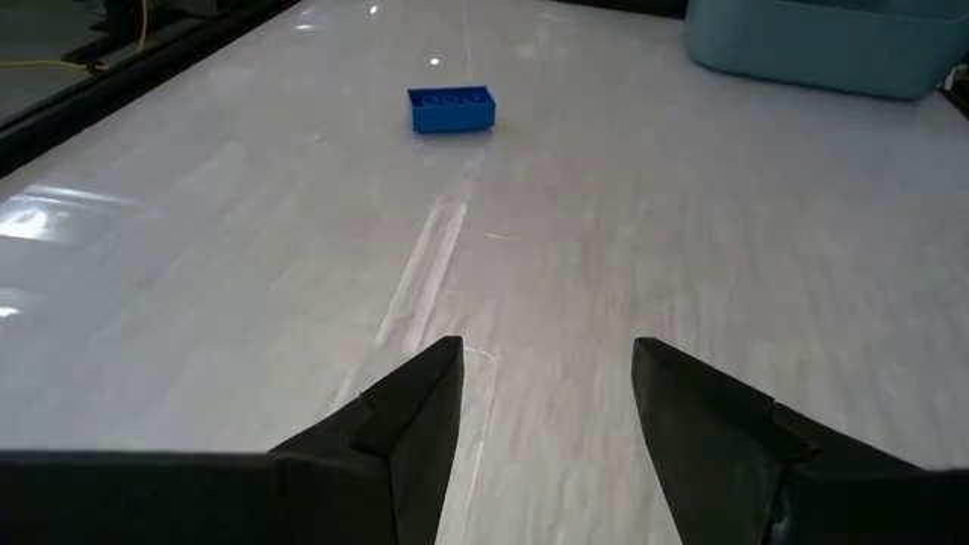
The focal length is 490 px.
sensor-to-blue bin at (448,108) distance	37 centimeters
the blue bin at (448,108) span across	3 centimeters
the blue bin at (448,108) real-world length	6 centimeters
